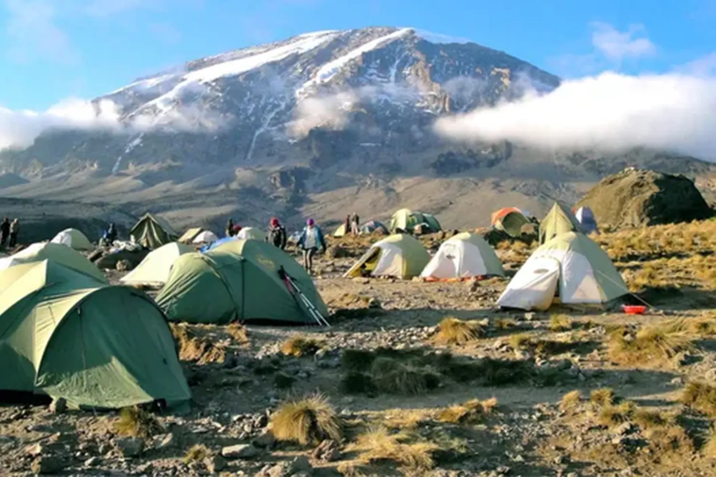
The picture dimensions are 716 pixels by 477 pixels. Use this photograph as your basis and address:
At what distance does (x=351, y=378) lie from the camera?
1077 centimetres

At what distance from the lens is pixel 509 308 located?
54.1ft

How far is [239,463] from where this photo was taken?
307 inches

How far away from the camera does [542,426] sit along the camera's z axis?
346 inches

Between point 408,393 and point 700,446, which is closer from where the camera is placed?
point 700,446

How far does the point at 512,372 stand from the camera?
1093cm

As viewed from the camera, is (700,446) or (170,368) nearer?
(700,446)

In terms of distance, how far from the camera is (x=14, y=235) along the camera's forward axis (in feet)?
131

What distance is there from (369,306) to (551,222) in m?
18.2

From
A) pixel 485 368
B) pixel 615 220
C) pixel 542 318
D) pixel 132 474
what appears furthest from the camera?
pixel 615 220

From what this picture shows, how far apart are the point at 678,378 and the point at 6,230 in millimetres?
37713

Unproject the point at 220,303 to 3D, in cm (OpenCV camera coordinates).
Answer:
(-314, 148, 1555)

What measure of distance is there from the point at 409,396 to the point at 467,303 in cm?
813

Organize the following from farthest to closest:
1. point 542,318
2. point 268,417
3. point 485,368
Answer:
point 542,318 > point 485,368 > point 268,417

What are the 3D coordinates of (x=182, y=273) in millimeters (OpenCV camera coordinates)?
(-4082, 803, 15805)

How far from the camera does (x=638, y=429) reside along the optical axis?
27.6 ft

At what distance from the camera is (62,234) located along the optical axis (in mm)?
42625

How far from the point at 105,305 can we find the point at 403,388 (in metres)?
4.61

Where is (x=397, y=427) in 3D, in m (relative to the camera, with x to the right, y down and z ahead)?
(0.50, 2.40, 8.66)

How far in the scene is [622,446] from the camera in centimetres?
798

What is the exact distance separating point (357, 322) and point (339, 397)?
580 cm

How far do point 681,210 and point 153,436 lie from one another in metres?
47.0

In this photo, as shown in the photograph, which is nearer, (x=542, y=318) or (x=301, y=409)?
(x=301, y=409)
